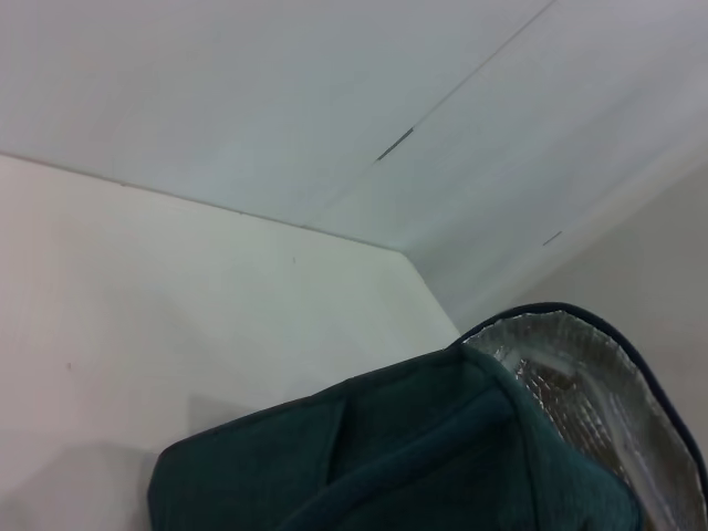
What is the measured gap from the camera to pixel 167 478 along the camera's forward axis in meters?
0.315

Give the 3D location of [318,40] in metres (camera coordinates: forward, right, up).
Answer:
(0.442, -0.019, 0.149)

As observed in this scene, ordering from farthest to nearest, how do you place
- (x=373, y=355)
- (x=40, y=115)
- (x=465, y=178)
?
(x=465, y=178), (x=373, y=355), (x=40, y=115)

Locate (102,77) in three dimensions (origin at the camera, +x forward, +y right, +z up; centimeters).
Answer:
(38.0, -13.7, 10.7)

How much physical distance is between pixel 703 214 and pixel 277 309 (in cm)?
120.5

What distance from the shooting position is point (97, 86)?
0.385 meters

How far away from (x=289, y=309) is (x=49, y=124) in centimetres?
23.7

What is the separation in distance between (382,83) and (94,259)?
10.00 inches

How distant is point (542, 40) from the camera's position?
1.940ft

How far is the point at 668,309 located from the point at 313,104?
1.202 meters

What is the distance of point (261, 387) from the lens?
45.2 centimetres

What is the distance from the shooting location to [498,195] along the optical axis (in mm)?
887

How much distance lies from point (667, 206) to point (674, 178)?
0.092m

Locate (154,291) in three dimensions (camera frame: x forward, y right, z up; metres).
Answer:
(0.426, -0.121, -0.014)

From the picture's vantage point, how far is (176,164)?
19.08 inches

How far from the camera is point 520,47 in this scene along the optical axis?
58.0cm

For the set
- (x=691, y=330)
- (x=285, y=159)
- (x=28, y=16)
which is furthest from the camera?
(x=691, y=330)

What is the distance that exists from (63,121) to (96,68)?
0.142ft

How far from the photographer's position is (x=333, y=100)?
509 mm

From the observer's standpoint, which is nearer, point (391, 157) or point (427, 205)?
point (391, 157)

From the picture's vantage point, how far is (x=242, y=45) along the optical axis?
1.354 ft

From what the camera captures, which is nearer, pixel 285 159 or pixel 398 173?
pixel 285 159
